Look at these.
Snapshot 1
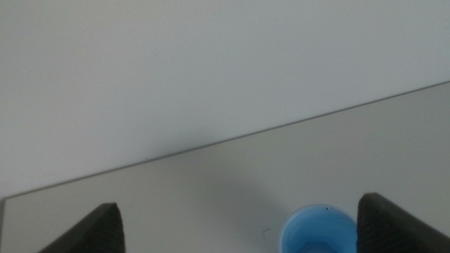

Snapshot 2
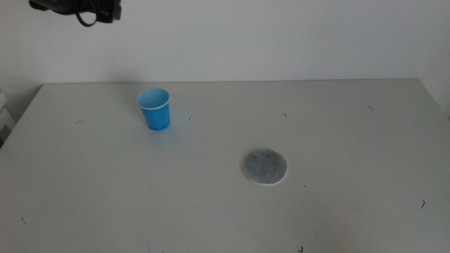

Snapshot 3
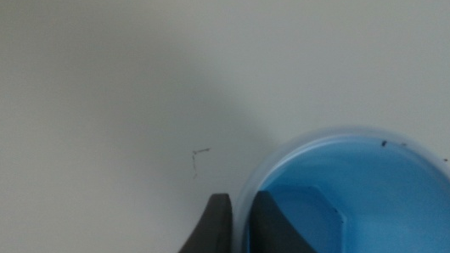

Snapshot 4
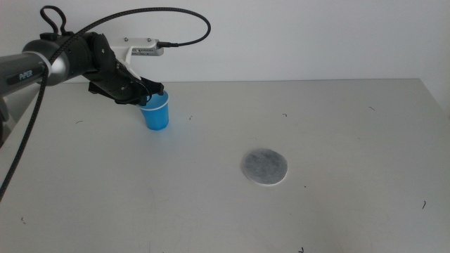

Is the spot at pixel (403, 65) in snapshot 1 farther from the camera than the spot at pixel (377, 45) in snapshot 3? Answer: yes
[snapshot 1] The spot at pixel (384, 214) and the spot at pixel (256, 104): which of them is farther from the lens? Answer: the spot at pixel (256, 104)
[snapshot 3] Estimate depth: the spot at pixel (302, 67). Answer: 191 mm
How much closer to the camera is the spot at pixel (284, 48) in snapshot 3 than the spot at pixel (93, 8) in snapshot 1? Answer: 83 mm
